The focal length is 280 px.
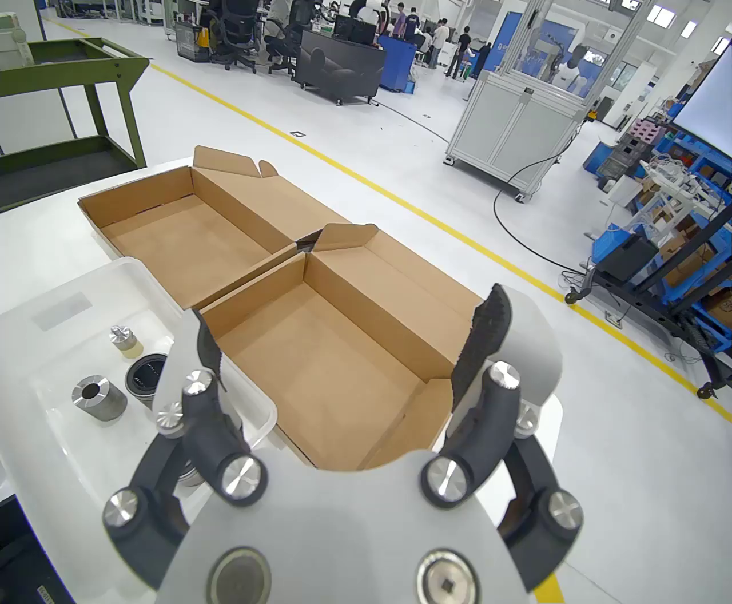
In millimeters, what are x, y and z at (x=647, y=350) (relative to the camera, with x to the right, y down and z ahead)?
(1931, 403, 1678)

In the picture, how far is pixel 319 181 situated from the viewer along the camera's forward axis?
78.88 inches

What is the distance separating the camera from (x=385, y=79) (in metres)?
4.681

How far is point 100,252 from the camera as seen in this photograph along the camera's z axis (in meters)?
0.461

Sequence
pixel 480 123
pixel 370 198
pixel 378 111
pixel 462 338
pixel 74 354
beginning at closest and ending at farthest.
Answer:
1. pixel 74 354
2. pixel 462 338
3. pixel 370 198
4. pixel 480 123
5. pixel 378 111

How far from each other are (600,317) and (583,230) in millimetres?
1395

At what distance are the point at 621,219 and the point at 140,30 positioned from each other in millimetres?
7780

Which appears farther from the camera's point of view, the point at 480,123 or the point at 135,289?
the point at 480,123

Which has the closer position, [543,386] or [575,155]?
[543,386]

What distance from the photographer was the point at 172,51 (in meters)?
3.493

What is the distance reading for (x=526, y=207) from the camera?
2.717 m

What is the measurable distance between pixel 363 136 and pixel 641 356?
3.029 metres

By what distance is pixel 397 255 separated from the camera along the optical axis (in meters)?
0.643

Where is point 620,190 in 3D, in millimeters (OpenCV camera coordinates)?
(3795, -1443, 3688)

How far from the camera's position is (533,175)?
2.608 meters

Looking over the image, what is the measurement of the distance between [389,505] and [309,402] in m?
0.352

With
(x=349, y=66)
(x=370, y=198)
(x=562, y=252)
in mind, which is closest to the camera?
(x=370, y=198)

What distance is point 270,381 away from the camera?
0.388 m

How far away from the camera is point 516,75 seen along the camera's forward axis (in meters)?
2.331

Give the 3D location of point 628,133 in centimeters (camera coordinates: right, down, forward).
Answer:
(440.9, -255.8, 405.3)

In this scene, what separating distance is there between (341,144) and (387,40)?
302.4 centimetres

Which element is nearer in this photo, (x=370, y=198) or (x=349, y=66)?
(x=370, y=198)

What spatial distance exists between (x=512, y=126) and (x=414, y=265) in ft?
9.140
